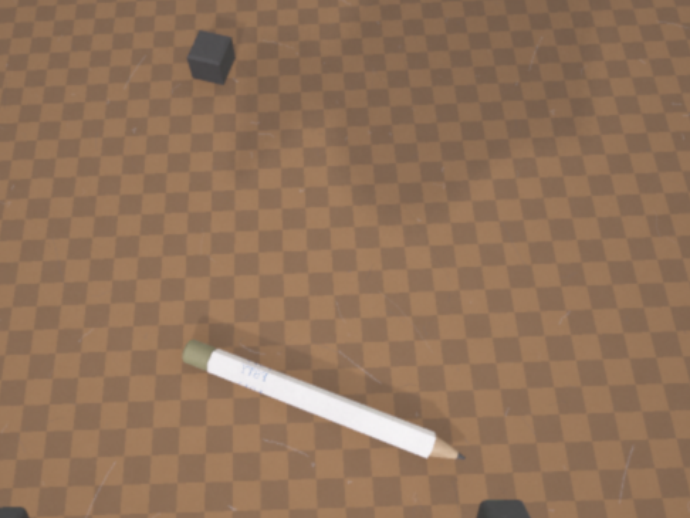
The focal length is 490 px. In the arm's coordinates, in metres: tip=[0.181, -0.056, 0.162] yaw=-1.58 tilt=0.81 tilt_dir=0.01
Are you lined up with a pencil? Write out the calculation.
Pencil: pixel (318, 400)
Going straight down, the gripper lands at: (280, 498)
Gap right in the image ≈ 0.015 m
Gap up in the image ≈ 0.035 m
Image right, in the arm's axes = (cos(yaw), sin(yaw)) = (cos(-1.58), sin(-1.58)) = (-0.009, -1.000)
Image up, in the arm's axes = (-sin(yaw), cos(yaw)) = (1.000, -0.009)
Move = gap right × image right + gap up × image up = 0.015 × (-0.009, -1.000) + 0.035 × (1.000, -0.009) = (0.035, -0.015) m
Target = tip + move = (0.181, -0.056) + (0.035, -0.015) = (0.216, -0.071) m
Length of the move = √(0.035² + (-0.015)²) = 0.038 m
Lined up (within 0.02 m)? 0.038 ≥ 0.02, so no
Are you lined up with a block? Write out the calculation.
Block: pixel (210, 57)
Going straight down, the gripper lands at: (280, 498)
Gap right in the image ≈ -0.032 m
Gap up in the image ≈ 0.196 m
Image right, in the arm's axes = (cos(yaw), sin(yaw)) = (cos(-1.58), sin(-1.58)) = (-0.009, -1.000)
Image up, in the arm's axes = (-sin(yaw), cos(yaw)) = (1.000, -0.009)
Move = gap right × image right + gap up × image up = -0.032 × (-0.009, -1.000) + 0.196 × (1.000, -0.009) = (0.196, 0.030) m
Target = tip + move = (0.181, -0.056) + (0.196, 0.030) = (0.377, -0.026) m
Length of the move = √(0.196² + 0.030²) = 0.198 m
Lined up (within 0.02 m)? 0.198 ≥ 0.02, so no
